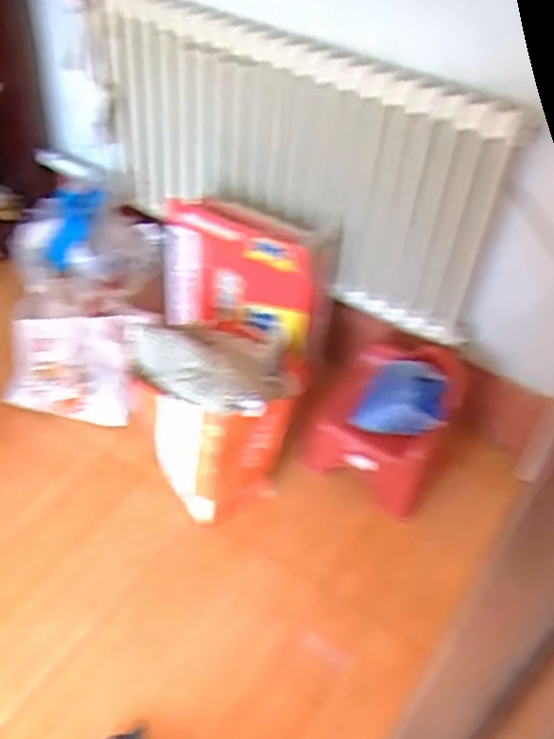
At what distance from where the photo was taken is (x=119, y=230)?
6.100ft

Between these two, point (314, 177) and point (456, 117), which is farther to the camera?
point (314, 177)

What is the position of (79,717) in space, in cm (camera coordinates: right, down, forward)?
(-35.8, 63.4, 133.1)

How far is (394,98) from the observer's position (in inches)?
53.51

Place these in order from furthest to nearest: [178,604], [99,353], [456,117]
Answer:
[99,353] > [178,604] > [456,117]

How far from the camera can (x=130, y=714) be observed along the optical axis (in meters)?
1.346

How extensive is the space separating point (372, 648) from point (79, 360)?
864 mm

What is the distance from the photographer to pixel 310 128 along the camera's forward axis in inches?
57.60

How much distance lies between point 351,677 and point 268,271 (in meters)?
0.820

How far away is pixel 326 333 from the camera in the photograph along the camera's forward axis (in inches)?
67.51

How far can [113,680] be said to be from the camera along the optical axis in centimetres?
138.3

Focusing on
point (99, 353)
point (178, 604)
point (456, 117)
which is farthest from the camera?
point (99, 353)

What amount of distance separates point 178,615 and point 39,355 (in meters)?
0.634

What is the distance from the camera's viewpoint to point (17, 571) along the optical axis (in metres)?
1.519

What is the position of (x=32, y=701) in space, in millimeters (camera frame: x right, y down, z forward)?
(-449, 611, 1344)

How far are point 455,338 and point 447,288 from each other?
0.432 ft

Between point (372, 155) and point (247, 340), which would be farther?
point (247, 340)

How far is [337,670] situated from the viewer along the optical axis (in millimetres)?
1399

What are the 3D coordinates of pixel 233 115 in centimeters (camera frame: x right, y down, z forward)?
(-8.9, -51.3, 153.4)

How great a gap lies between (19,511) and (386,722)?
0.883 m

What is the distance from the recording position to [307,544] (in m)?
1.555

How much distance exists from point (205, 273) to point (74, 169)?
60.4 cm

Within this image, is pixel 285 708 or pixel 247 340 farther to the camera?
pixel 247 340
